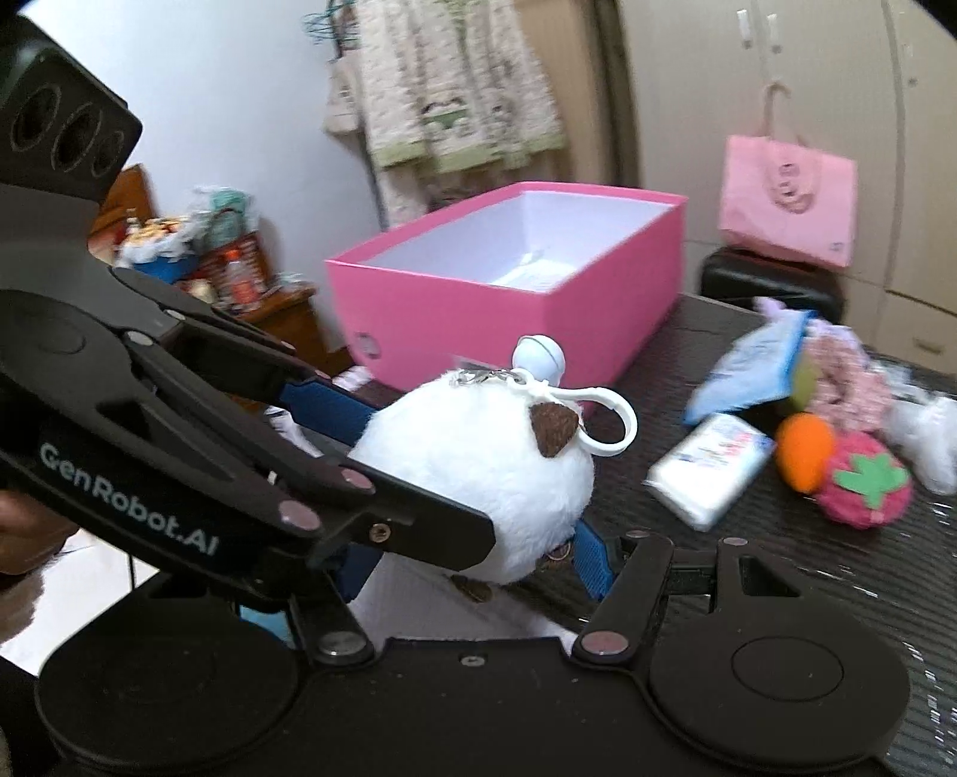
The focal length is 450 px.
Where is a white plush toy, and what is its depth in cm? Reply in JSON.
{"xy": [500, 443], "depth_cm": 12.6}
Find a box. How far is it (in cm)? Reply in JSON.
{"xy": [410, 319], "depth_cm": 29.6}
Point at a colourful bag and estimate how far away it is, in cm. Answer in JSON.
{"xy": [789, 201], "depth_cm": 69.6}
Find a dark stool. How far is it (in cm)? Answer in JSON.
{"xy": [735, 276], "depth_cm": 80.9}
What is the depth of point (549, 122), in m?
1.024
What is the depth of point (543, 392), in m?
0.136
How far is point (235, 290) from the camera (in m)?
1.053
